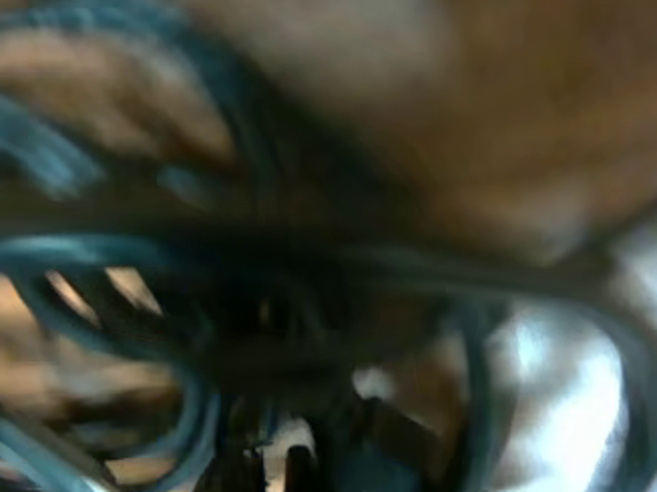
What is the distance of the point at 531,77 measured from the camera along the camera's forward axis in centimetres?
7.8

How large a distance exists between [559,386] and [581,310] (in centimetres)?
1.3

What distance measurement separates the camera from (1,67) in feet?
0.318

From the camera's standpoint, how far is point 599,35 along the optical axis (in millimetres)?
74

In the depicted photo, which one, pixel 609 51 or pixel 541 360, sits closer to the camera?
pixel 609 51

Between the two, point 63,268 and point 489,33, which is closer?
point 489,33

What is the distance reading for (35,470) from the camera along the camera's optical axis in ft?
0.437

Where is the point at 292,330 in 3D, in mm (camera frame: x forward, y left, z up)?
(101, 6, -13)

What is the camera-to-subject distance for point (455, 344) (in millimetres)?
98

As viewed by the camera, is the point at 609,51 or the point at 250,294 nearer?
the point at 609,51

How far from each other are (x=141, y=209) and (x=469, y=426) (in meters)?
0.061

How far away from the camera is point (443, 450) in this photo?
0.353ft

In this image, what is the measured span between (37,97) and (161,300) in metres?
0.037

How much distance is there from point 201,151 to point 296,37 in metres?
0.022

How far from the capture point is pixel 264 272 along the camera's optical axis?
0.317 ft

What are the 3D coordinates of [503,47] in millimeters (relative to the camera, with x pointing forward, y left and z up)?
(77, -20, 23)

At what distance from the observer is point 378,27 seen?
80 mm

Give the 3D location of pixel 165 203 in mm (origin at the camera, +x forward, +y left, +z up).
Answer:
(96, 25, 6)

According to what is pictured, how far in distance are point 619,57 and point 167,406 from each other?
0.300ft

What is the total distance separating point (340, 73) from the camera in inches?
3.30

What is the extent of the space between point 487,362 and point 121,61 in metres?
0.069
